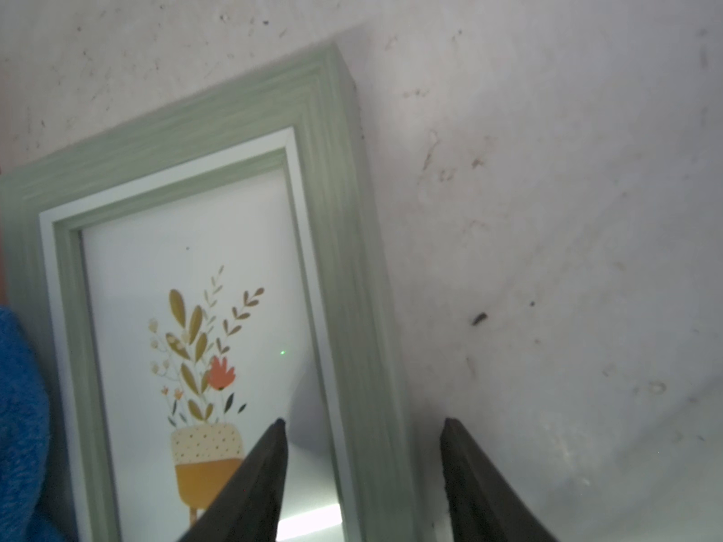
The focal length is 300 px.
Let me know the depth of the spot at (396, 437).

0.091 meters.

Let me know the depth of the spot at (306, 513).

0.108 meters.

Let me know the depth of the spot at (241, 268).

0.110 meters.

